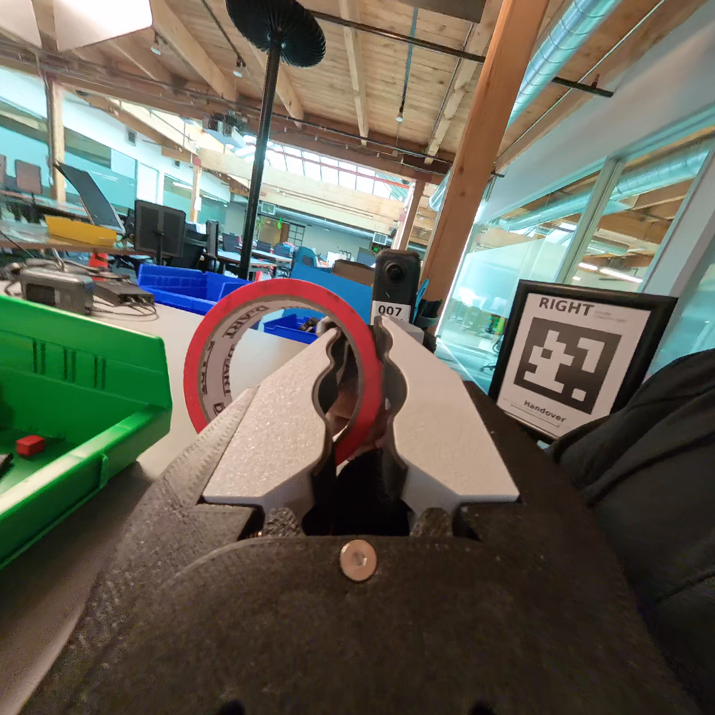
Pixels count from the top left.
### Find which of point (x=374, y=60) and the red tape roll at (x=201, y=359) lies farther from the camera.
point (x=374, y=60)

### Tell me the distance from the camera to point (x=54, y=587). Use inches. Leave out the unit.
6.0

### Point (x=548, y=486) is less than 1 in from camera, true?
nope

